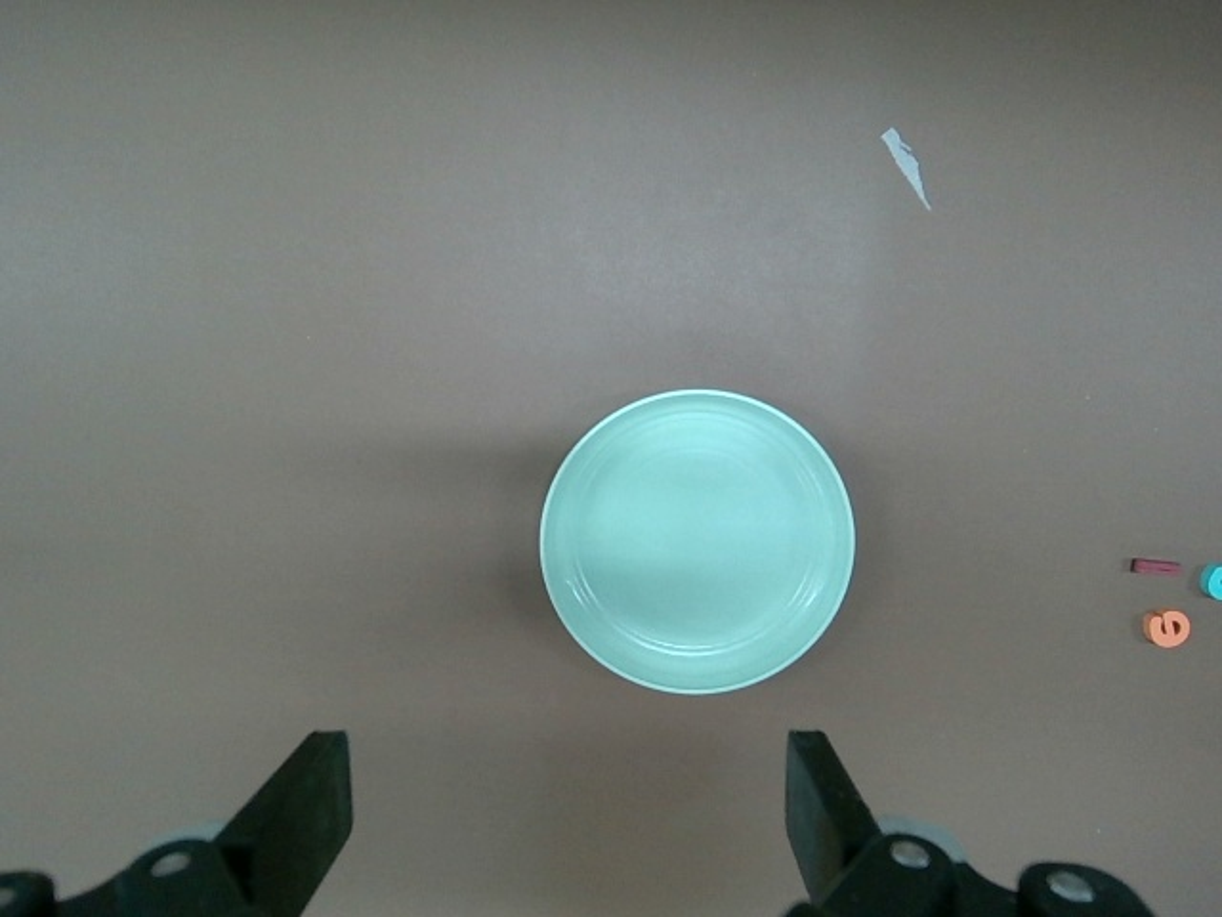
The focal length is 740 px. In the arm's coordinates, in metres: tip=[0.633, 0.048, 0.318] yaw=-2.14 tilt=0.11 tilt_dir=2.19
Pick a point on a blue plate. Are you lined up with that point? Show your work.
Blue plate: pixel (697, 530)
Where the gripper would land: (621, 470)
Gap right in the picture ≈ 0.050 m
Gap up in the picture ≈ -0.041 m
Picture right, in the arm's axes = (cos(yaw), sin(yaw)) = (cos(-2.14), sin(-2.14)) = (-0.539, -0.842)
Picture up, in the arm's axes = (-sin(yaw), cos(yaw)) = (0.842, -0.539)
Move = gap right × picture right + gap up × picture up = 0.050 × (-0.539, -0.842) + (-0.041) × (0.842, -0.539) = (-0.061, -0.020) m
New position = tip + move = (0.633, 0.048) + (-0.061, -0.020) = (0.572, 0.028) m
Distance to move = √((-0.061)² + (-0.020)²) = 0.064 m
Lined up (within 0.02 m)? 0.064 ≥ 0.02, so no
